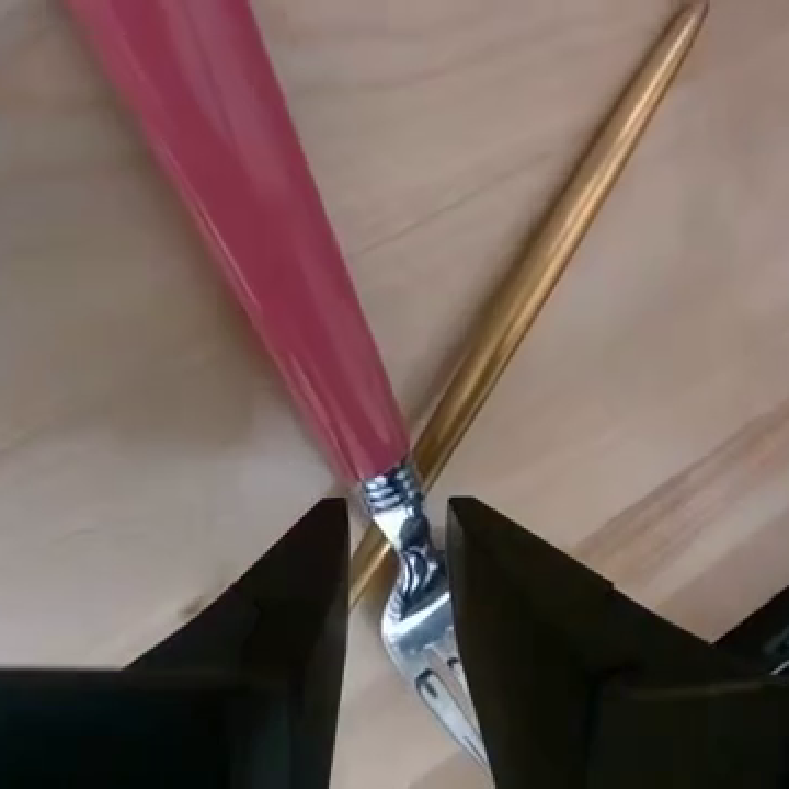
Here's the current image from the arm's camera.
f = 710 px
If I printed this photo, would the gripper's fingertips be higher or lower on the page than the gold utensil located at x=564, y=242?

In the photo, the gripper's fingertips appear lower than the gold utensil located at x=564, y=242.

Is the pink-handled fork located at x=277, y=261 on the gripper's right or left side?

My answer: left.

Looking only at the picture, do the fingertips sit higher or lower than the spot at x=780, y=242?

The fingertips are lower in the picture.

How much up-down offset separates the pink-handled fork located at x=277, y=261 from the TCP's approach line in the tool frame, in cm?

Approximately 4.0 cm up.

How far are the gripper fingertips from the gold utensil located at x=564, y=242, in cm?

5.8 cm.

